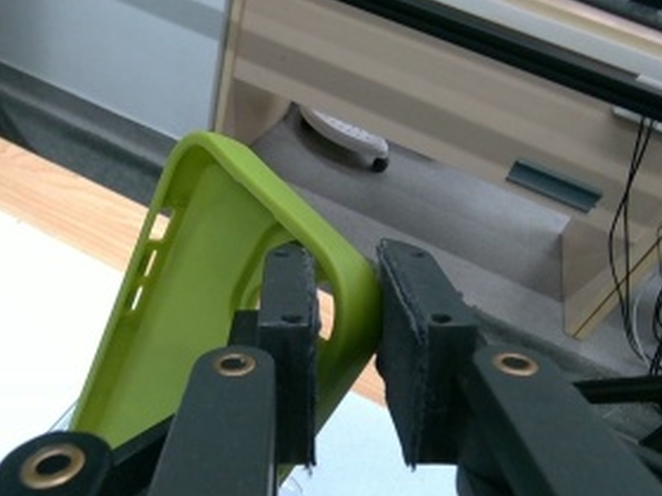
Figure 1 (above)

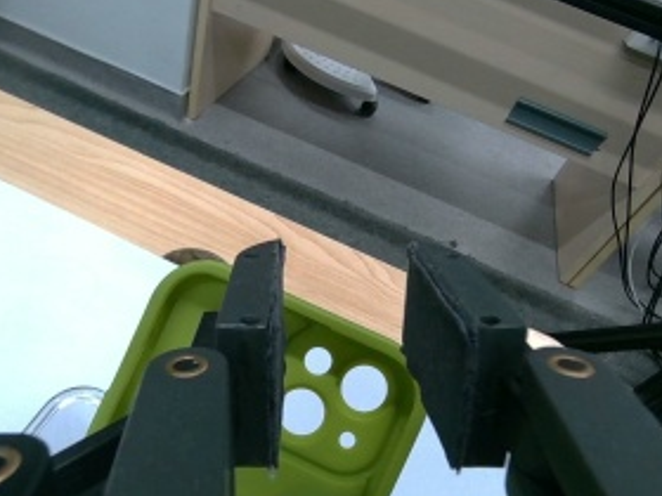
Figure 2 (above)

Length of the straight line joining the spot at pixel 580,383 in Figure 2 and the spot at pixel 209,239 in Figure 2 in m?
approx 0.28 metres
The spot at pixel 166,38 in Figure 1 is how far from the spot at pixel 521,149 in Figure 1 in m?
0.98 metres or so.
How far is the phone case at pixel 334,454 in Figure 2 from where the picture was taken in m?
It's roughly 0.14 metres from the lens.
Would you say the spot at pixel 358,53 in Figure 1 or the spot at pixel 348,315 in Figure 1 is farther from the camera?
The spot at pixel 358,53 in Figure 1 is farther.
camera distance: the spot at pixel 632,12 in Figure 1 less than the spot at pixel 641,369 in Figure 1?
Yes.
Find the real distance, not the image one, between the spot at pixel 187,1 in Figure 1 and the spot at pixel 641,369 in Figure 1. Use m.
~1.58 metres
